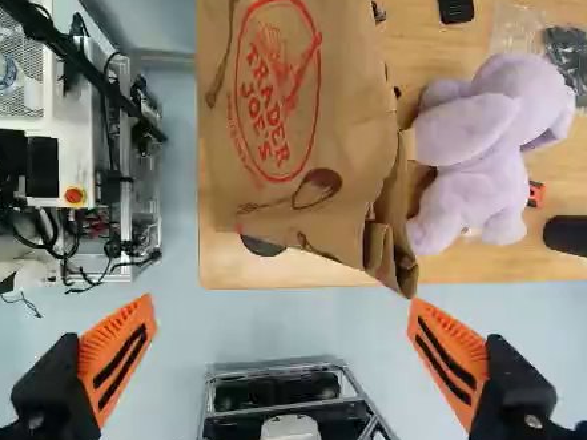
Please determine whether point 222,237 is closer to the camera than point 361,129. True or false?
False
Could you estimate how much farther point 425,427 is from the camera than point 277,420 (cm)? A rough figure will do.
55
Between point 543,352 and point 19,84, what's closest to the camera?
point 19,84
Roughly how far is point 425,427 from point 233,282 in the actual scene (cm)? A rough figure will do.
142
